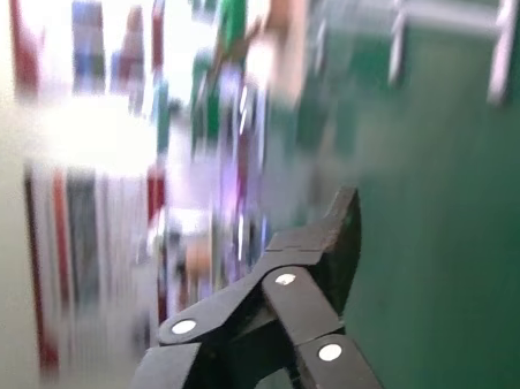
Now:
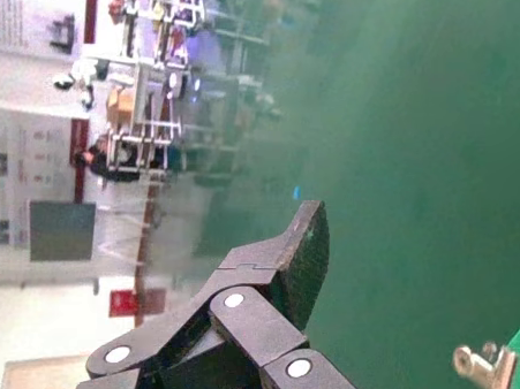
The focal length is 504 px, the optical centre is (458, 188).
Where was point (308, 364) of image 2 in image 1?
on the gripper
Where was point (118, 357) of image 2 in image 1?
on the gripper
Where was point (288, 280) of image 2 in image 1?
on the gripper
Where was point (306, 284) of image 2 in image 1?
on the gripper
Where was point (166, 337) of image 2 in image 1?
on the gripper
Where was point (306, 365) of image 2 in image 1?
on the gripper
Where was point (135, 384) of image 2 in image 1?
on the gripper
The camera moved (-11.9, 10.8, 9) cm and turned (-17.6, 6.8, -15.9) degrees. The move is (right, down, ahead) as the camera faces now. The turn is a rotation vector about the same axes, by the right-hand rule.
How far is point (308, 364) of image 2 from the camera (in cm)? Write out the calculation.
Match in image 1: it moves with the camera, so can't triangulate
Estimated depth ~ 8.6 cm
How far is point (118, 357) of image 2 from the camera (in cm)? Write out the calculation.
Match in image 1: it moves with the camera, so can't triangulate
Estimated depth ~ 9.0 cm
